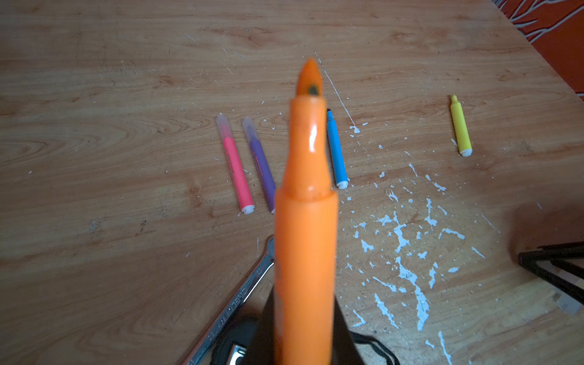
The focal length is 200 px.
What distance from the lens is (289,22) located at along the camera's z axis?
404mm

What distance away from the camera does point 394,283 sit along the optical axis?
0.239m

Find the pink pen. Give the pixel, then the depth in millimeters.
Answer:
(235,170), 253 millimeters

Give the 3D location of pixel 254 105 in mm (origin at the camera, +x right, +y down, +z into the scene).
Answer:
(-65, -100, 312)

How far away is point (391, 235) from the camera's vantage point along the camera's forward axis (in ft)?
0.858

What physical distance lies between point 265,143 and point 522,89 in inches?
21.42

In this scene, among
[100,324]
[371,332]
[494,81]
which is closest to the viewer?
[371,332]

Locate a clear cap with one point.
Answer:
(222,125)

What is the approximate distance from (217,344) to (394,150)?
0.317 metres

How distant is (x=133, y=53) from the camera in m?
0.319

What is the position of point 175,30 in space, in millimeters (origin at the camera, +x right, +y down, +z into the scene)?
(-209, -234, 352)

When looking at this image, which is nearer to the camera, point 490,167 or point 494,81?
point 490,167

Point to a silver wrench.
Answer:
(240, 300)

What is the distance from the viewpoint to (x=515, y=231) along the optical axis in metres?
0.288

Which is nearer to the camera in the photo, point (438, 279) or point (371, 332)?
point (371, 332)

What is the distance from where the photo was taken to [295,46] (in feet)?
1.240

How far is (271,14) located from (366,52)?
201 millimetres

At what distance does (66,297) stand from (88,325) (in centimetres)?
3.4

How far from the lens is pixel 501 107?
39.3 cm

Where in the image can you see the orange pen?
(305, 221)

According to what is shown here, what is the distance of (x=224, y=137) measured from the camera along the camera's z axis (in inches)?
10.67
